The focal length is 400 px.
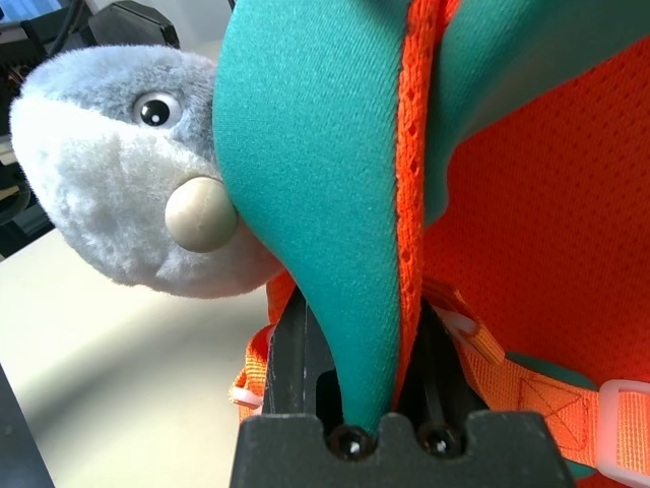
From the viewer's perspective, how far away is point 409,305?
70 millimetres

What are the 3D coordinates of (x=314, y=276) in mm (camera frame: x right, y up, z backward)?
(-1, -6, -76)

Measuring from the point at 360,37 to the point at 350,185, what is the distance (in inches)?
0.92

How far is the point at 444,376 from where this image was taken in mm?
80

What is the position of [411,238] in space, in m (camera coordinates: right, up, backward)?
(0.016, 0.001, -0.067)

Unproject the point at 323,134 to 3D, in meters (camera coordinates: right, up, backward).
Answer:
(0.001, 0.018, -0.066)

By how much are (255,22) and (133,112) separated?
0.047 metres

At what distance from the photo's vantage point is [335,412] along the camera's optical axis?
7.9cm

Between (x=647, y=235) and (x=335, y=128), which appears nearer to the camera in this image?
(x=335, y=128)

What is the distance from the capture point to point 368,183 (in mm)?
65

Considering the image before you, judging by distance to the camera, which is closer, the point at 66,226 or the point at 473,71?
the point at 473,71

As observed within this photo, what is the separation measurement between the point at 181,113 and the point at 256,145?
3.6cm

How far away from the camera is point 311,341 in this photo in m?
0.085

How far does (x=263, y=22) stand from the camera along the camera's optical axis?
0.067 metres

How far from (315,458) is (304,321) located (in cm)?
3.4

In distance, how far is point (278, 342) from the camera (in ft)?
0.288

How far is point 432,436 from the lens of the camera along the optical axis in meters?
0.068

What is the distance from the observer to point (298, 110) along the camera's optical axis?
0.221 ft

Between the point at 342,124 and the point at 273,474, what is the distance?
2.19 inches

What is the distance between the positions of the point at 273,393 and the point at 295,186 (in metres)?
0.041
